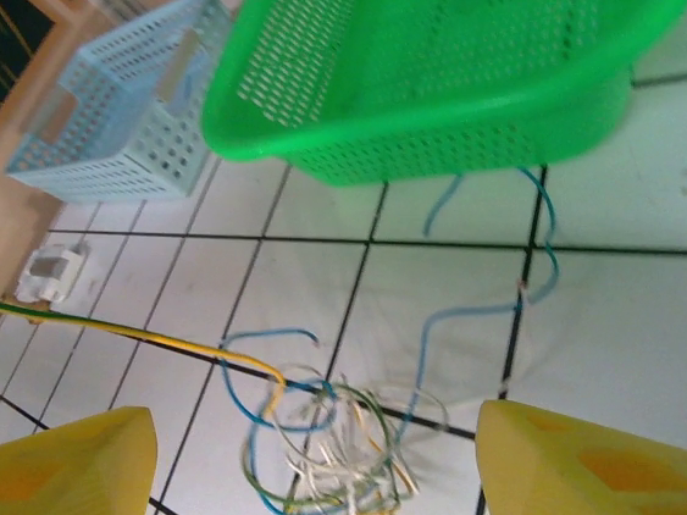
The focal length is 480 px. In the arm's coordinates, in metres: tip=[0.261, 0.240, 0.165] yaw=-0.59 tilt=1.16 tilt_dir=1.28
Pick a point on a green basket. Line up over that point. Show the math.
Green basket: pixel (371, 66)
Spot straight below the gripper: (528, 510)
Error right in the image ≈ -0.034 m
Error up in the image ≈ 0.320 m
Image right, in the arm's axes = (cos(yaw), sin(yaw)) = (cos(-0.59), sin(-0.59)) = (0.831, -0.556)
Image up, in the arm's axes = (-sin(yaw), cos(yaw)) = (0.556, 0.831)
Move = error right * image right + error up * image up = -0.034 * (0.831, -0.556) + 0.320 * (0.556, 0.831) = (0.150, 0.285) m
Goal = tip + move = (0.261, 0.240) + (0.150, 0.285) = (0.411, 0.525) m
Distance to move = sqrt(0.150^2 + 0.285^2) = 0.322 m
Lined up before the move (within 0.02 m)? 0.322 >= 0.02, so no
